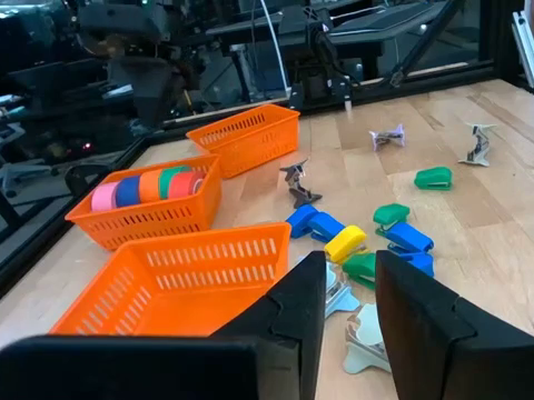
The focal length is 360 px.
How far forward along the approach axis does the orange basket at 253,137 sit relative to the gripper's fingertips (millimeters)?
Approx. 433 millimeters.
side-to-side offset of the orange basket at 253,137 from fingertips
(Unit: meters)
0.102 meters left.
